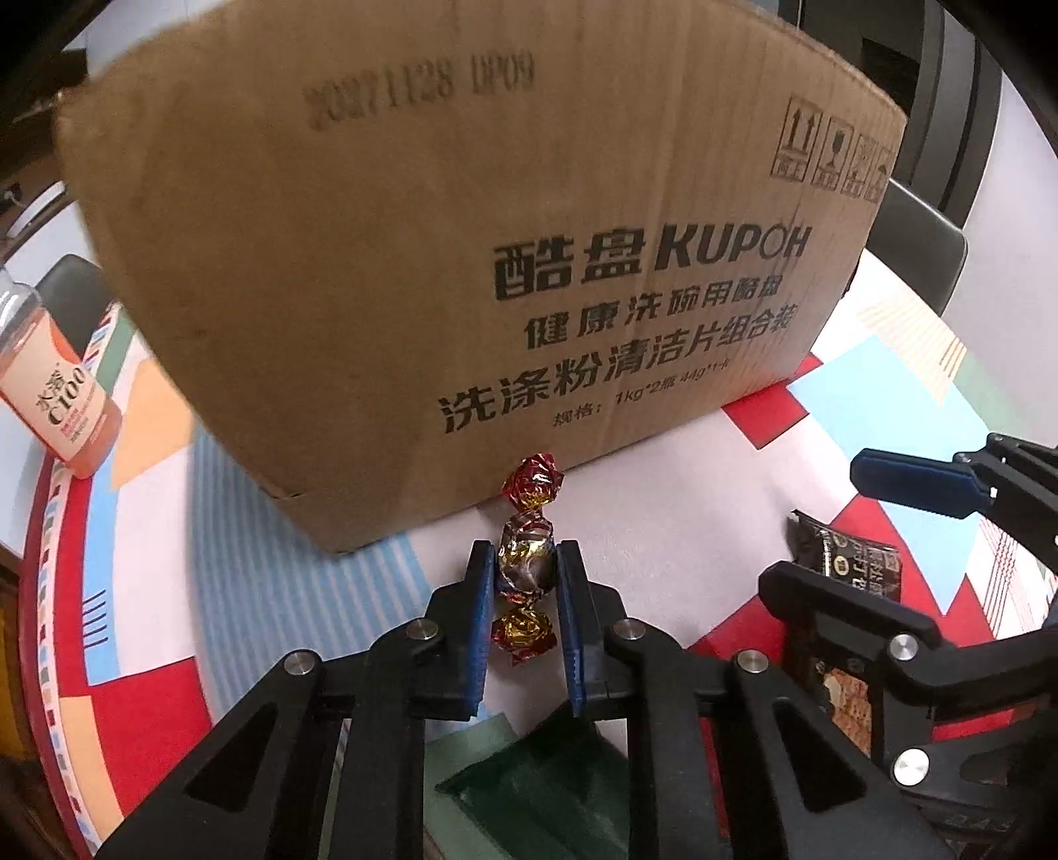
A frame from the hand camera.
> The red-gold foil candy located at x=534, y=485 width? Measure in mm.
18 mm
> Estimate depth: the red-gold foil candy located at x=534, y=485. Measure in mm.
127 mm
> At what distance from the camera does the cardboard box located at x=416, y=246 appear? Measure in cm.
5.9 cm
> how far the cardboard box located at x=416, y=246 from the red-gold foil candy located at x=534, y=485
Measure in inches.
3.3 in
